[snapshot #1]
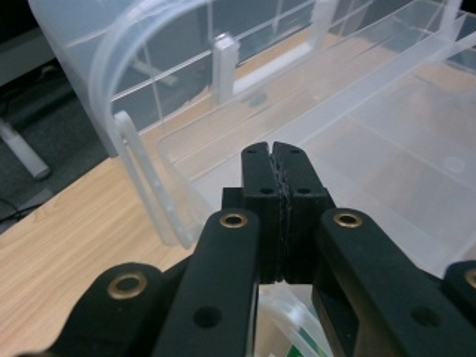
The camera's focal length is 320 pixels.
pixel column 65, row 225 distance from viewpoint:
41 centimetres.
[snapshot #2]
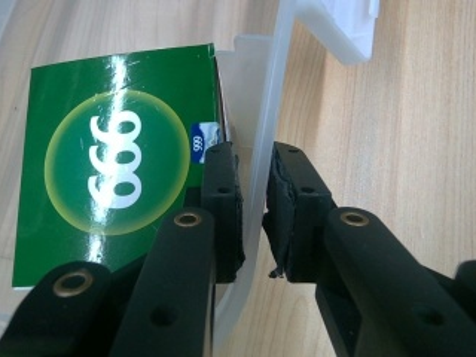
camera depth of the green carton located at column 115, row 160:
12 centimetres.
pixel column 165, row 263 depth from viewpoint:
6 centimetres.
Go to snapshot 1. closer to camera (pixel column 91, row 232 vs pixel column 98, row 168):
Pixel column 91, row 232.
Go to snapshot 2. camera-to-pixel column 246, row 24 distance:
22 centimetres.
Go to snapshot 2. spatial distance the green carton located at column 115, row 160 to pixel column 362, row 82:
15 centimetres.
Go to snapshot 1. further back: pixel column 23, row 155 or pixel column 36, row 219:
Pixel column 23, row 155.
